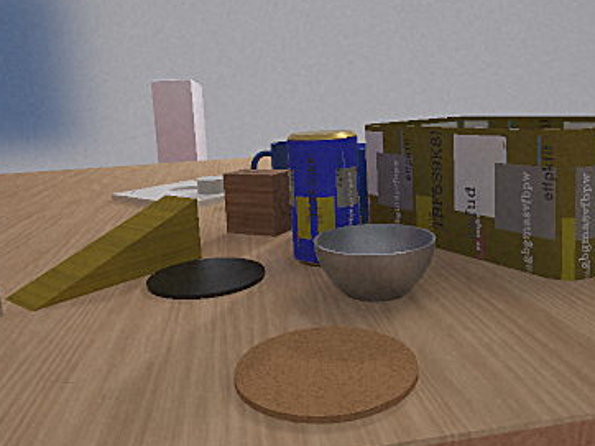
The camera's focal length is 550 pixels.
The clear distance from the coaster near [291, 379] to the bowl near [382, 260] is 4.3 centimeters.
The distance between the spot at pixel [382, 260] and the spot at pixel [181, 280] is 18.9 centimeters.
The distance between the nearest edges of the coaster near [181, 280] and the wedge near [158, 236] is 0.6 centimeters.
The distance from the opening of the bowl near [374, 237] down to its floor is 3.5 centimeters.
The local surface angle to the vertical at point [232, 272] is 90°.
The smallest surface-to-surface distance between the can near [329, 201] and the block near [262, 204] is 7.7 centimeters.
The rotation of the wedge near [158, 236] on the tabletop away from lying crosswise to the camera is 48°.
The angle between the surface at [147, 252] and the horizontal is 90°.
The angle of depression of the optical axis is 13°.
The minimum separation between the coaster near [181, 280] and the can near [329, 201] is 3.3 centimeters.
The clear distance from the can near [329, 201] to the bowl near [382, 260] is 2.2 centimeters.
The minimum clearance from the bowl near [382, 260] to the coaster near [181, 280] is 6.2 centimeters.
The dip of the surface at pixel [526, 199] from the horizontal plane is 90°.
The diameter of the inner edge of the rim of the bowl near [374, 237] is 9.1 centimeters.
